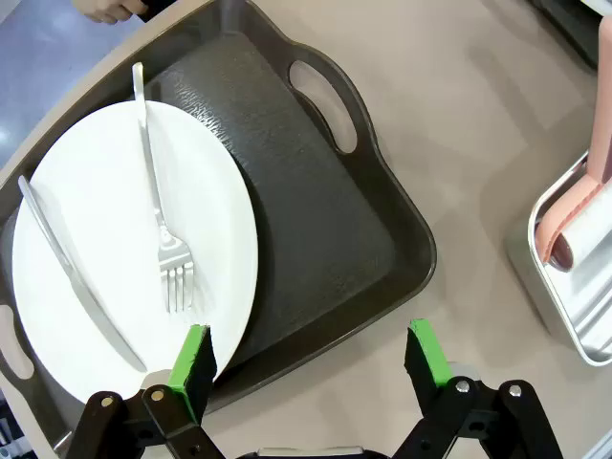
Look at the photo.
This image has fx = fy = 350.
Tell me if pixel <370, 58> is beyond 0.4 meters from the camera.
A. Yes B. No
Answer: B. No
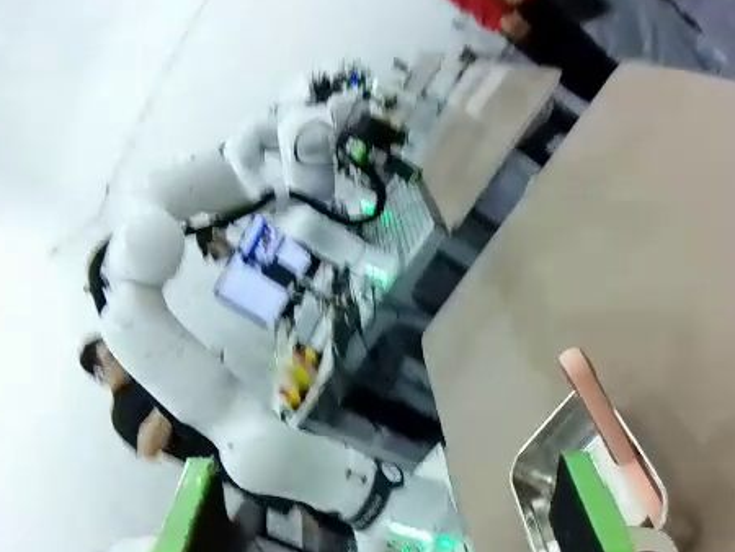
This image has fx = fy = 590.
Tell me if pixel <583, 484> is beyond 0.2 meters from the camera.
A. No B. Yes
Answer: A. No
